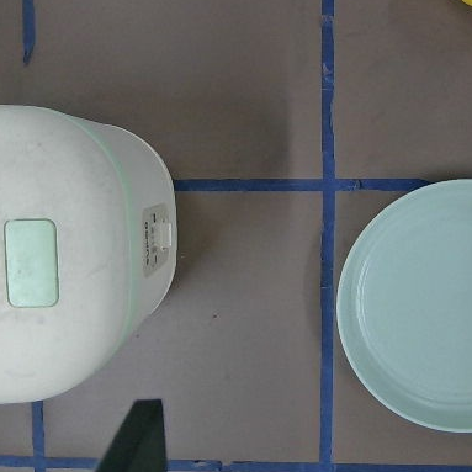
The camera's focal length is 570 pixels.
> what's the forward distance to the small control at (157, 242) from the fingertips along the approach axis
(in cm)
About 22.1 centimetres.
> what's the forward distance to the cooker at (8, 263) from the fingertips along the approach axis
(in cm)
About 13.3 centimetres.
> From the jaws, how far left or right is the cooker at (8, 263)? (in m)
Left: 0.157 metres.
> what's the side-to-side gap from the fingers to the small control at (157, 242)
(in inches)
Left: 4.0 inches.
